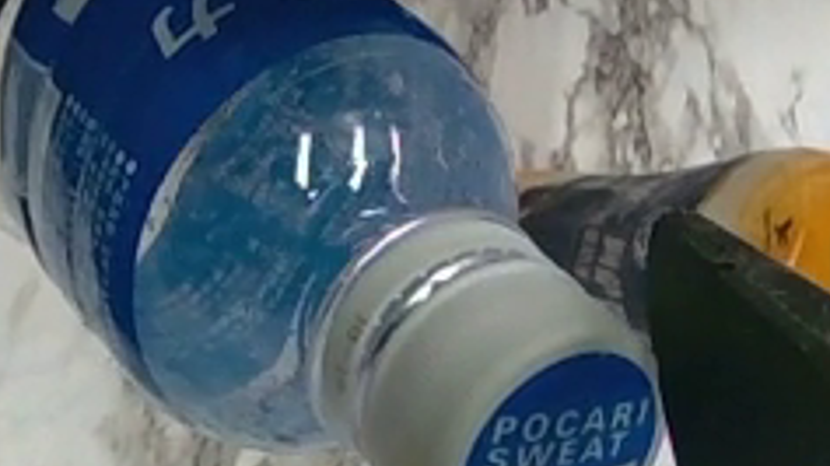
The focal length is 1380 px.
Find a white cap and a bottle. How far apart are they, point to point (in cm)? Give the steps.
White cap: at (495, 394), depth ≈ 13.3 cm
Bottle: at (257, 169), depth ≈ 16.5 cm
Gap in the image plane ≈ 3.1 cm
Depth gap = 16.5 - 13.3 = 3.2 cm
Total distance = sqrt(gap in the image plane^2 + depth gap^2) = sqrt(3.1^2 + 3.2^2) = 4.5 cm
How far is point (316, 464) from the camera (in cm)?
47.2
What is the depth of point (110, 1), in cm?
19.4
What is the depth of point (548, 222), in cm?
42.2
